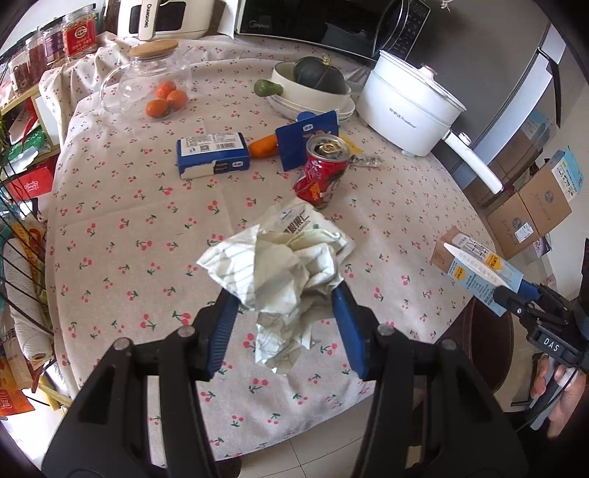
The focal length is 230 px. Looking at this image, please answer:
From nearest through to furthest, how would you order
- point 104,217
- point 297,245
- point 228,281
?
1. point 228,281
2. point 297,245
3. point 104,217

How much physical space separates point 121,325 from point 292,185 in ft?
0.845

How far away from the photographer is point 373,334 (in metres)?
0.074

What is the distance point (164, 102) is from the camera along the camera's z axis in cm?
28.9

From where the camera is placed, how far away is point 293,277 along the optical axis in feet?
0.341

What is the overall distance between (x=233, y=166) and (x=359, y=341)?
24.7 cm

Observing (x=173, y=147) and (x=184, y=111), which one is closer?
(x=173, y=147)

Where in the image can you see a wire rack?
(22, 257)

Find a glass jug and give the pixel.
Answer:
[147,81]

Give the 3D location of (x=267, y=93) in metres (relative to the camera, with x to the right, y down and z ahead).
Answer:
(-0.027, -0.215, 0.305)

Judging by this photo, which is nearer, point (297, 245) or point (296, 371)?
point (297, 245)

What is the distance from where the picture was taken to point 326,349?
0.196 m

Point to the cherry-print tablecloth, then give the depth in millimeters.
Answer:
[129, 228], 205 millimeters

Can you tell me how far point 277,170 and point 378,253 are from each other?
0.173 metres

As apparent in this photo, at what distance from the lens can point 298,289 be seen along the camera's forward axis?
0.340 feet

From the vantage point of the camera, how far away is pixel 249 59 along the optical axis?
387 mm

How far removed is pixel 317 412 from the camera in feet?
0.539

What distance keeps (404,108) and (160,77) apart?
1.526 feet

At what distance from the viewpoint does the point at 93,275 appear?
0.550ft

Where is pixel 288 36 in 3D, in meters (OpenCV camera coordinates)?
(0.007, -0.406, 0.343)
